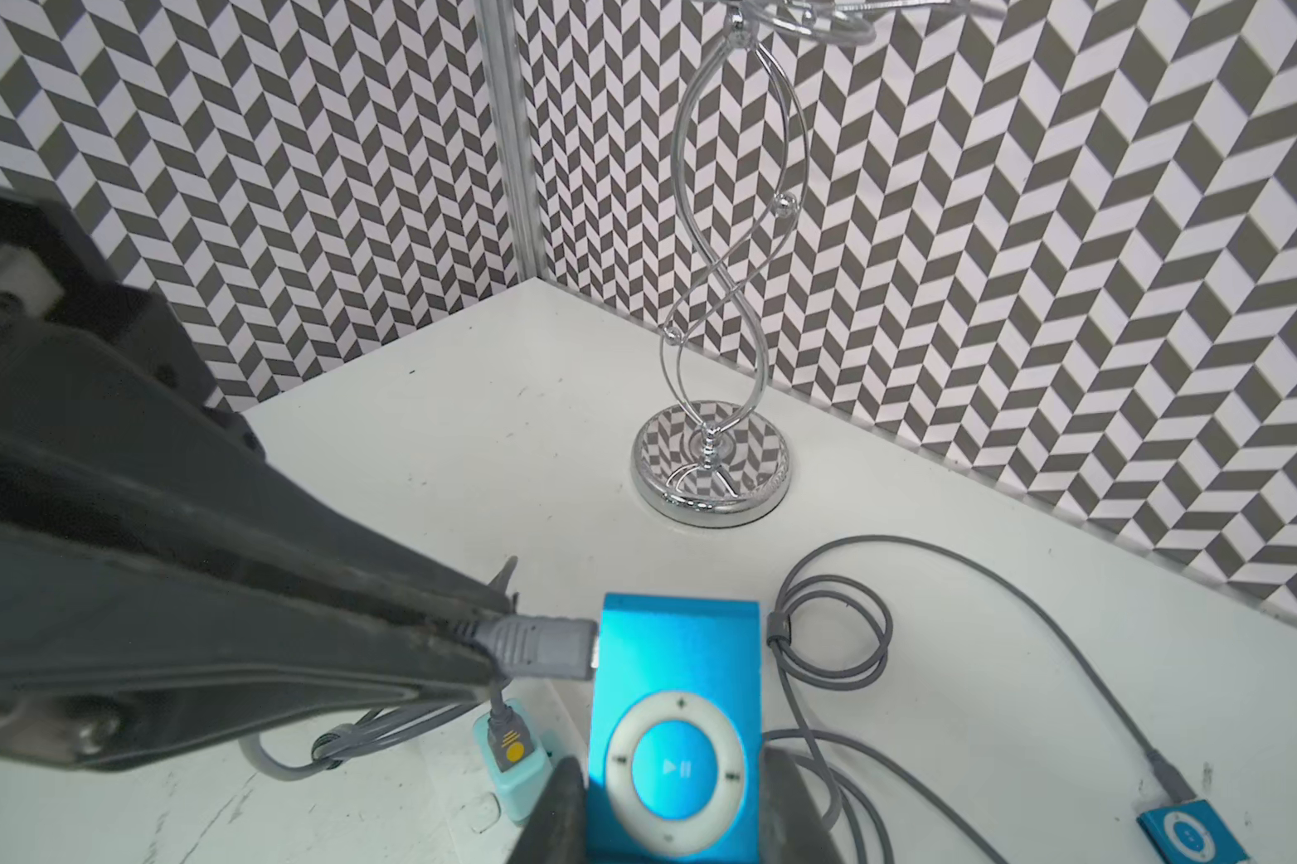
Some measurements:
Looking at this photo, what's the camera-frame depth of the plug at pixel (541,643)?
10.7 cm

